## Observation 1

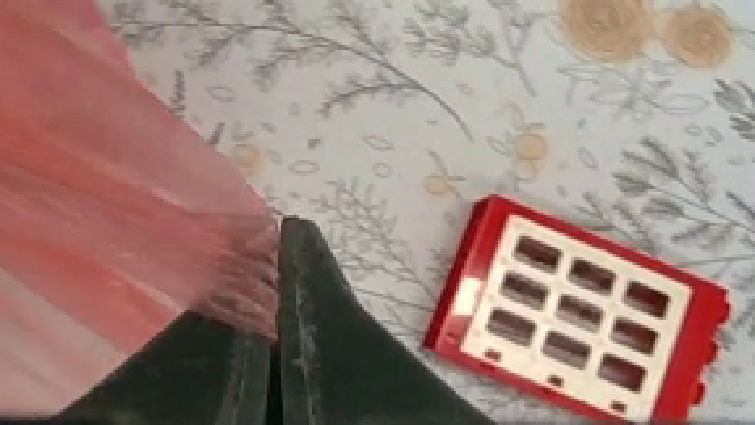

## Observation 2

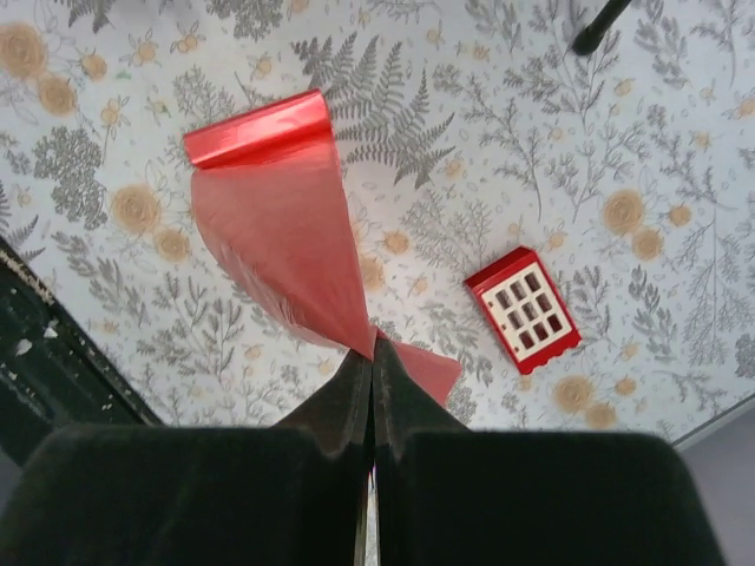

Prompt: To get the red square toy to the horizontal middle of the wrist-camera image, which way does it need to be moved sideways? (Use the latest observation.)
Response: left

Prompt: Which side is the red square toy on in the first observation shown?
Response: right

